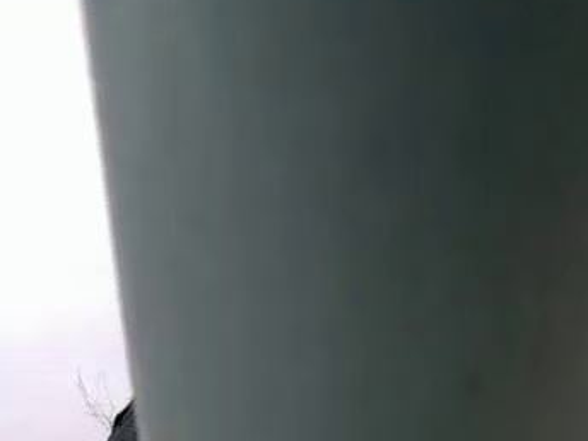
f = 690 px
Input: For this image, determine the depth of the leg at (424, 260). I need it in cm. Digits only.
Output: 4
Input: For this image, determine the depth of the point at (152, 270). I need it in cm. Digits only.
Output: 5
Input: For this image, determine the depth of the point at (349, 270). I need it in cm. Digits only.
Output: 5
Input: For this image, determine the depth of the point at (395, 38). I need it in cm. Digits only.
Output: 4
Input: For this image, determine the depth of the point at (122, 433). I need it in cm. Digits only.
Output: 8
